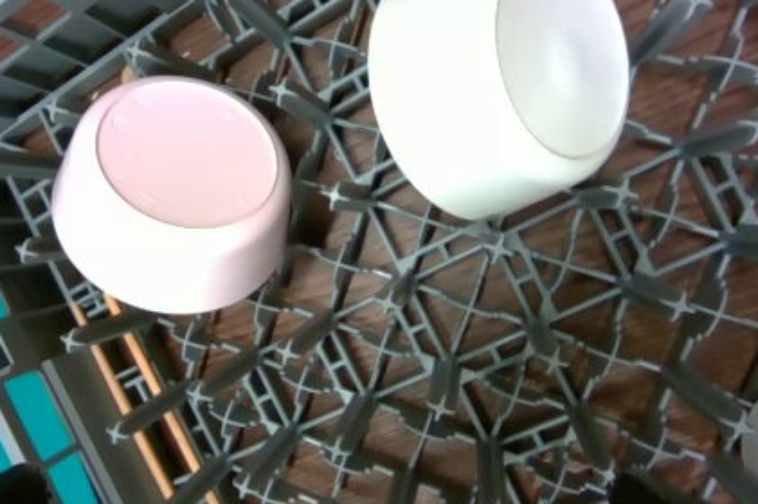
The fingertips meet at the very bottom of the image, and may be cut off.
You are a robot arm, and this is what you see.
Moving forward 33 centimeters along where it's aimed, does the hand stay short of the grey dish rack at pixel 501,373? No
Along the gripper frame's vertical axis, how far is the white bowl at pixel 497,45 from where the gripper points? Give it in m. up: 0.06
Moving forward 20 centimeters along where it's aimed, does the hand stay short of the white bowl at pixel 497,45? No
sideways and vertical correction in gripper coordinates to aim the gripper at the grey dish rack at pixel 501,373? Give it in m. right: 0.10 / down: 0.11
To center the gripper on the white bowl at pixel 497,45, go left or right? right
